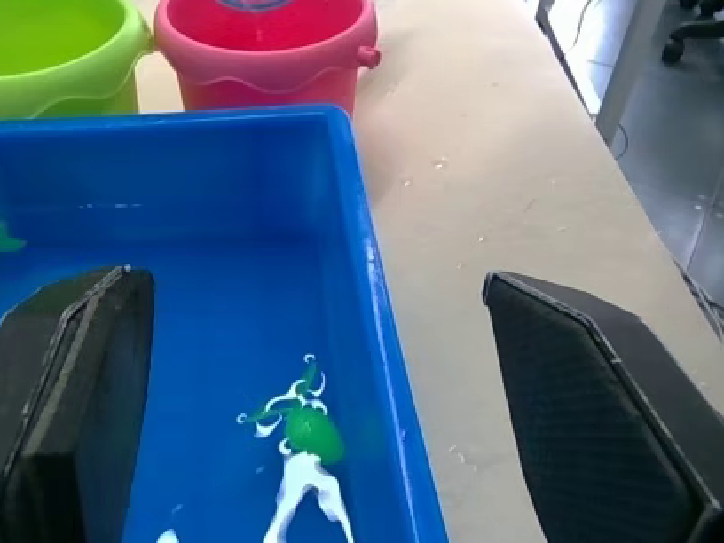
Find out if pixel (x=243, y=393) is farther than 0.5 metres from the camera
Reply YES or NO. NO
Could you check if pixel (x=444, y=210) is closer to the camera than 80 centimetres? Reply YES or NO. YES
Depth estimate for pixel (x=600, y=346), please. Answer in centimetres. Close to 7.3 centimetres.
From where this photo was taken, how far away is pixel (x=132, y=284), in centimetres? It's 8.1 centimetres away.
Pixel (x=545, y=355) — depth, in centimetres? Maybe 8.2 centimetres.
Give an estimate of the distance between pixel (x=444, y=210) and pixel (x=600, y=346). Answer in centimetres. About 31.6 centimetres apart.
